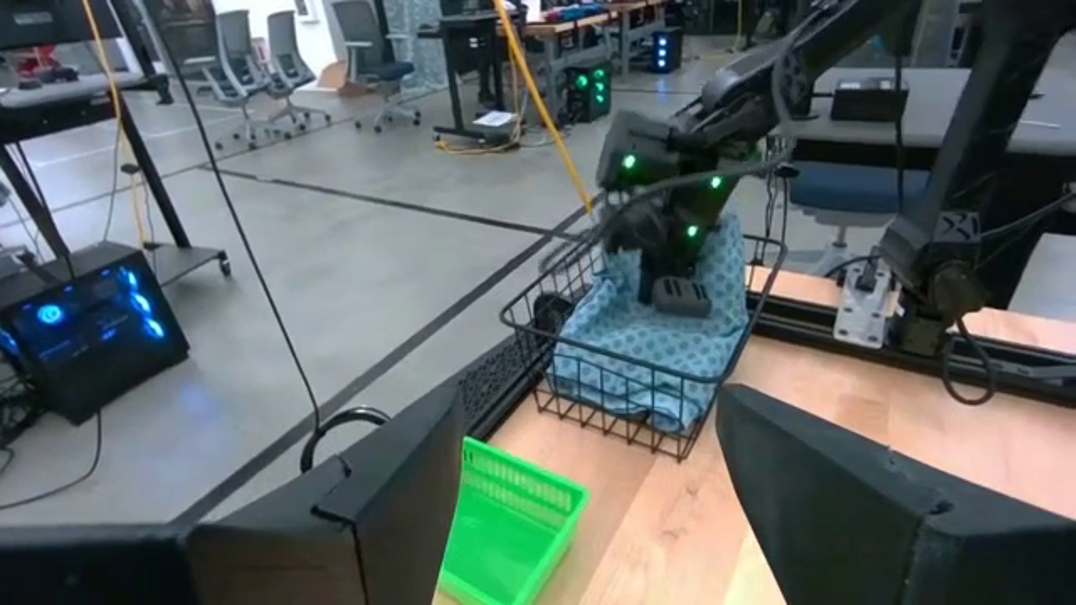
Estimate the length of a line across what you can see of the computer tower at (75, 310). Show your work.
Actual size: about 53.2 cm
Endpoints: (52, 263), (118, 395)
Size in pixels = sqrt((118 - 52)^2 + (395 - 263)^2) = 148 px
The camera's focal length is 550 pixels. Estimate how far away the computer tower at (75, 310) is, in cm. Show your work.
Depth = focal length * actual size / size in pixels = 550 * 53.2 / 148 = 197.7 cm
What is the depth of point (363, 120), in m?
5.326
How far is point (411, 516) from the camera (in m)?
0.075
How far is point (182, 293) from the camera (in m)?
2.715
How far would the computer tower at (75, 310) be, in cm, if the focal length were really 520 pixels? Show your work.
Depth = focal length * actual size / size in pixels = 520 * 53.2 / 148 = 186.9 cm
